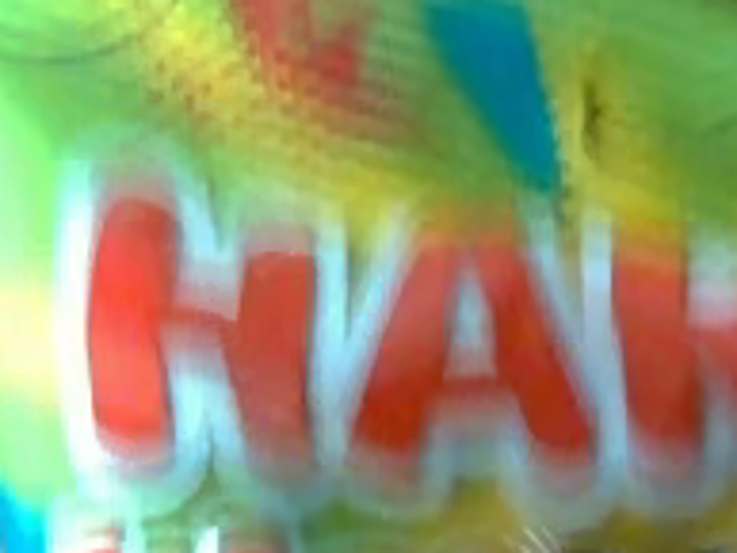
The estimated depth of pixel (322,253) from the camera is 10 cm.
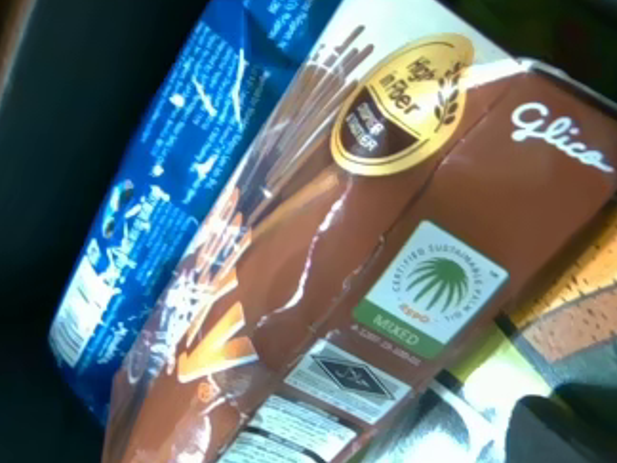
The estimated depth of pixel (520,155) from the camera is 9 cm.
